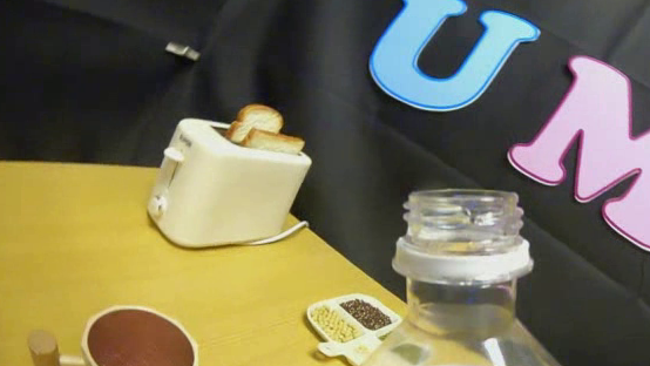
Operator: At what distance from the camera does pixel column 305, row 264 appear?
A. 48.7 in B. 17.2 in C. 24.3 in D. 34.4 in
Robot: C
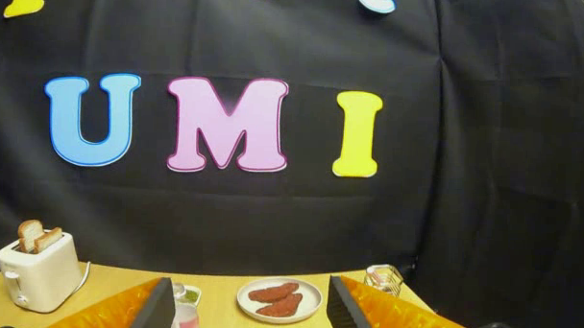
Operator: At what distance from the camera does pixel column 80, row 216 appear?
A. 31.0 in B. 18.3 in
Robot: A
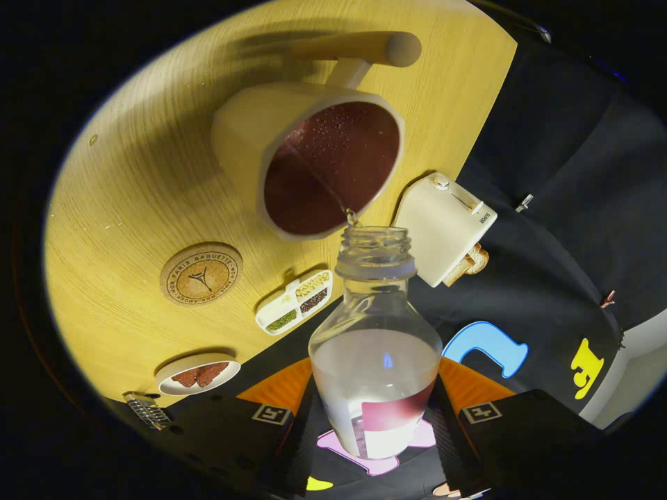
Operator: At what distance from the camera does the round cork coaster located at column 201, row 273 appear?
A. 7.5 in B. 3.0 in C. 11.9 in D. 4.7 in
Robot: A
